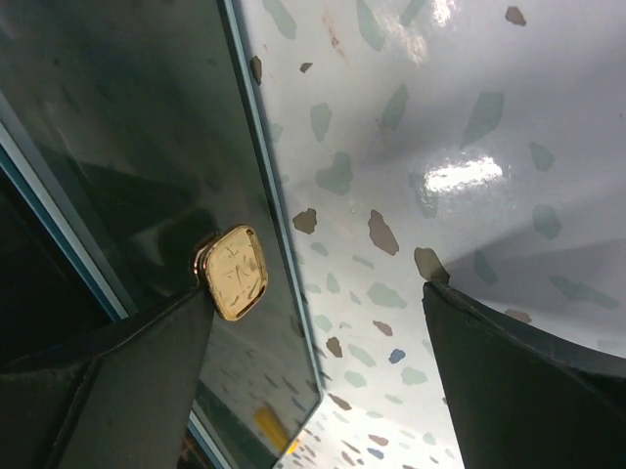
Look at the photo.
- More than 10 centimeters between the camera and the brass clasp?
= yes
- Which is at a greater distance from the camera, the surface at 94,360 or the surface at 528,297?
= surface at 528,297
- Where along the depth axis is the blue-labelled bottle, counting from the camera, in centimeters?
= no blue-labelled bottle in view
